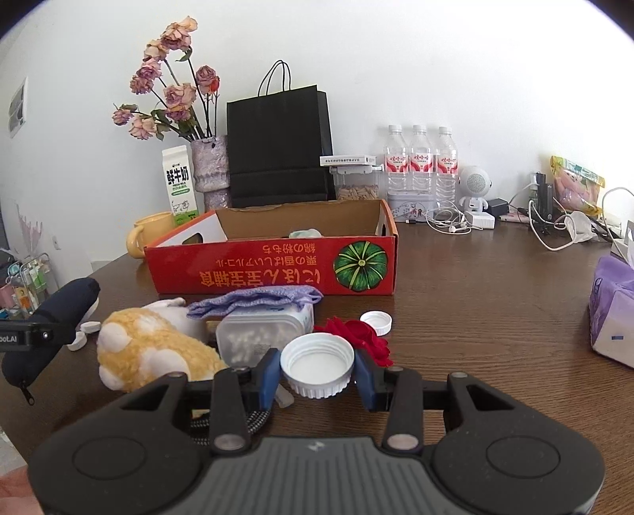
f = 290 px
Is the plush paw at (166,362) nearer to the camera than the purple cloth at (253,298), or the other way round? the plush paw
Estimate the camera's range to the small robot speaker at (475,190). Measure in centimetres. 61.8 centimetres
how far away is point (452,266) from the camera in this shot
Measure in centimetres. 39.3 centimetres
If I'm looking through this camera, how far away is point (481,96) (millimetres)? 555 millimetres
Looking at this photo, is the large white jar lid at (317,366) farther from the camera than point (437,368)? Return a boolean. false
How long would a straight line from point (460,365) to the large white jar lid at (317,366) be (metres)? 0.149 metres
